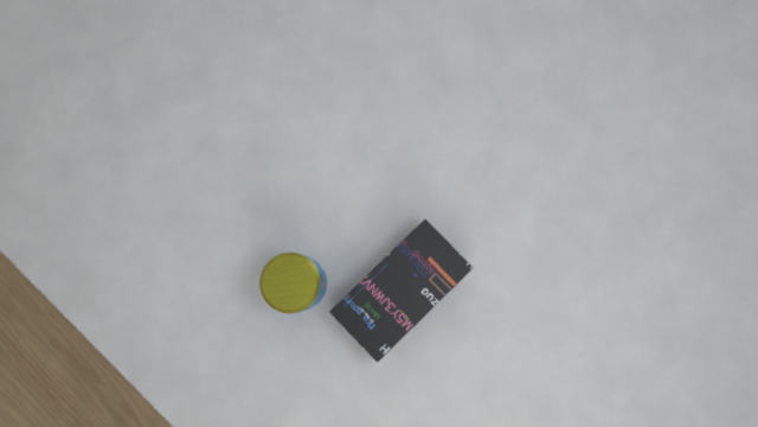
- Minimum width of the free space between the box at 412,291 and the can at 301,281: 0.020 meters
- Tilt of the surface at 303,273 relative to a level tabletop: 0°
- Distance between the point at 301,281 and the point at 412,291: 0.142 meters
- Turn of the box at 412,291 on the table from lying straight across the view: 44°
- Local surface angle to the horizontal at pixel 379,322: 0°
